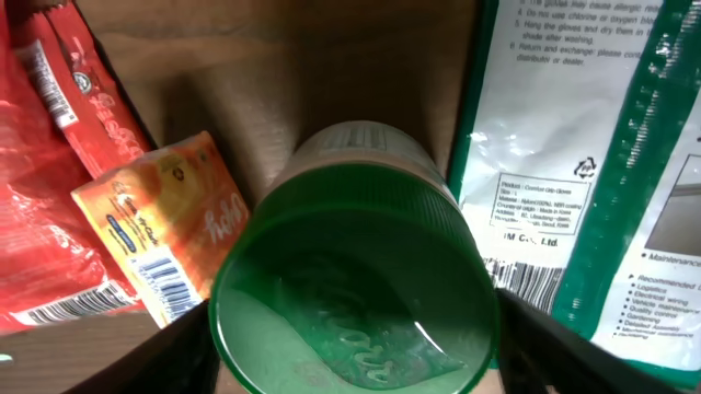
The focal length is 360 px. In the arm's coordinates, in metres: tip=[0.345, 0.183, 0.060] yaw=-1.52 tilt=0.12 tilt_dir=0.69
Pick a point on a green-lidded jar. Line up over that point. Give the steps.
Green-lidded jar: pixel (354, 304)
Spot straight below the gripper: (346, 325)
Error right in the picture ≈ 0.003 m
Error up in the picture ≈ 0.016 m
Picture right, in the arm's axes = (cos(yaw), sin(yaw)) = (cos(-1.52), sin(-1.52)) = (0.051, -0.999)
Picture up, in the arm's axes = (-sin(yaw), cos(yaw)) = (0.999, 0.051)
Move = error right × picture right + error up × picture up = 0.003 × (0.051, -0.999) + 0.016 × (0.999, 0.051) = (0.016, -0.002) m
Target = tip + move = (0.345, 0.183) + (0.016, -0.002) = (0.361, 0.181) m
Length of the move = √(0.016² + (-0.002)²) = 0.016 m
Lined up already (within 0.02 m)? 0.016 < 0.02, so yes
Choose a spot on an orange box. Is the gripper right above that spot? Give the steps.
Orange box: pixel (164, 208)
Spot straight below the gripper: (346, 325)
Error right in the picture ≈ -0.060 m
Error up in the picture ≈ 0.023 m
Picture right, in the arm's axes = (cos(yaw), sin(yaw)) = (cos(-1.52), sin(-1.52)) = (0.051, -0.999)
Picture up, in the arm's axes = (-sin(yaw), cos(yaw)) = (0.999, 0.051)
Move = error right × picture right + error up × picture up = -0.060 × (0.051, -0.999) + 0.023 × (0.999, 0.051) = (0.020, 0.061) m
Target = tip + move = (0.345, 0.183) + (0.020, 0.061) = (0.365, 0.244) m
Length of the move = √(0.020² + 0.061²) = 0.064 m
Lined up (within 0.02 m)? 0.064 ≥ 0.02, so no
